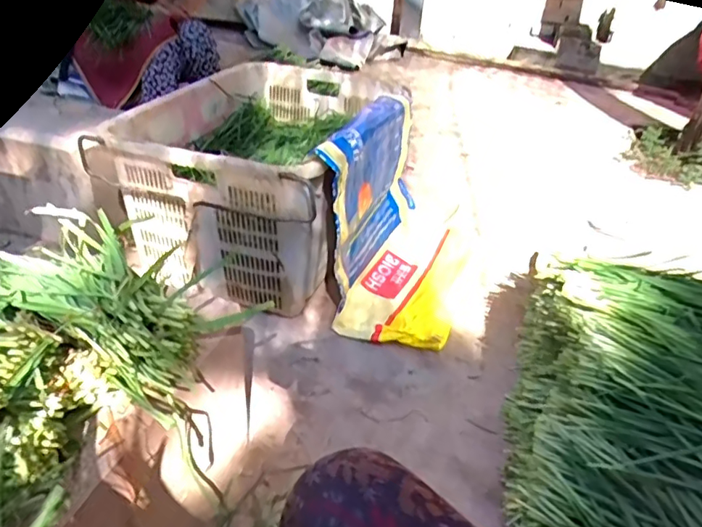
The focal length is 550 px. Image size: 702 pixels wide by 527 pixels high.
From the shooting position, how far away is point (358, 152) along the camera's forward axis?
1006mm

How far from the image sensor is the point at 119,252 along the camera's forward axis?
0.599m

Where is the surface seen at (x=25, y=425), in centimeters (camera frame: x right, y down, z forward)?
(-27.0, 13.4, 45.5)

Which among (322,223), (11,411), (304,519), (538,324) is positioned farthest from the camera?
(322,223)

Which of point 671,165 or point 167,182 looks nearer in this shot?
point 167,182

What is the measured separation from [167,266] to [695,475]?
38.37 inches

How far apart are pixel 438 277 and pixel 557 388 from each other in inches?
20.58

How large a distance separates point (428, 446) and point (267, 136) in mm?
827

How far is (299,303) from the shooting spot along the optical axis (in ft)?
3.848

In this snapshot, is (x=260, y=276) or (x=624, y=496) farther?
(x=260, y=276)

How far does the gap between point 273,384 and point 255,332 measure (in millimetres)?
136

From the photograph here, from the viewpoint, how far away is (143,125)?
1.153m

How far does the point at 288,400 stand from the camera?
3.294 ft

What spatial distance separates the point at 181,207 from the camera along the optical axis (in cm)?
106.4

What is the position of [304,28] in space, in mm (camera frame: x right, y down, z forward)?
(-224, -1123, 2634)

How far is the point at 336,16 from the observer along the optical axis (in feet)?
8.465

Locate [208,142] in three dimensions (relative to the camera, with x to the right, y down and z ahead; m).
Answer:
(-0.345, -0.293, 1.333)

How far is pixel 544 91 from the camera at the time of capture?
2.337 metres

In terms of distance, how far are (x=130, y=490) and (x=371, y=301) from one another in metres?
0.718

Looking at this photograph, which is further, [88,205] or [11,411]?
[88,205]

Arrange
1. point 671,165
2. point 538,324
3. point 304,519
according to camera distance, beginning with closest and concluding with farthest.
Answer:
1. point 304,519
2. point 538,324
3. point 671,165

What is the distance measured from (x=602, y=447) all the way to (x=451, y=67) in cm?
196.9

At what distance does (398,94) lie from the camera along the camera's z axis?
1.298 metres
